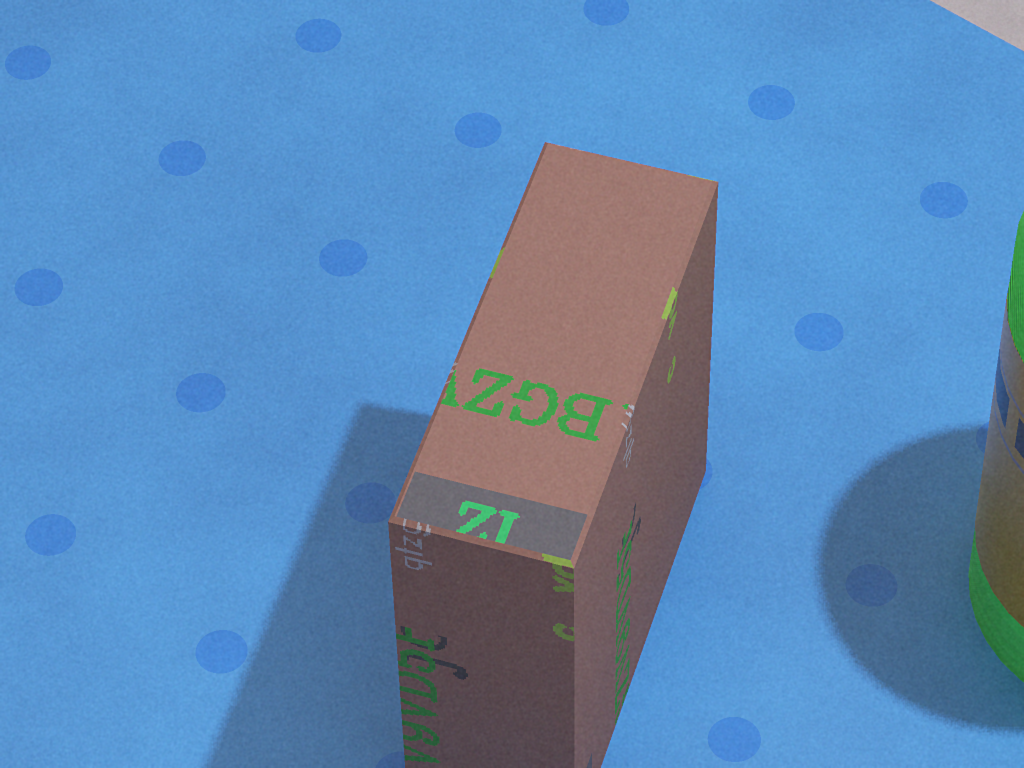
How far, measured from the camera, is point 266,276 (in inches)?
28.11

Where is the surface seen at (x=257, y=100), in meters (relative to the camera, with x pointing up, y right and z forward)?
(0.055, -0.049, 0.741)

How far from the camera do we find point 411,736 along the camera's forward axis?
62.8 cm

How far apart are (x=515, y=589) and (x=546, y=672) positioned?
21mm

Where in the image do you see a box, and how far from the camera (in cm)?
[557,470], 58.5 cm

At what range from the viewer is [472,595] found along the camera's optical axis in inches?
23.19

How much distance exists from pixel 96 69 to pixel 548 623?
0.206 metres

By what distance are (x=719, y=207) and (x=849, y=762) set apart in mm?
125

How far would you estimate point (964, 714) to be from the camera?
653 millimetres

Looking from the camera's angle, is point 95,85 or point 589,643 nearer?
point 589,643

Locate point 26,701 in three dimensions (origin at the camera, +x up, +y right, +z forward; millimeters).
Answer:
(-55, -84, 657)

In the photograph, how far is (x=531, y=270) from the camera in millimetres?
609

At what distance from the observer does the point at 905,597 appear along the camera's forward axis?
66.8 cm

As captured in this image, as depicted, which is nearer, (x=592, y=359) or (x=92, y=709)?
(x=592, y=359)

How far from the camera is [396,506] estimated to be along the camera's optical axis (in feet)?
1.908

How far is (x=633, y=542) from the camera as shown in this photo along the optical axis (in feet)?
2.046

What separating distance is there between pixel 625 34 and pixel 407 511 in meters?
0.195
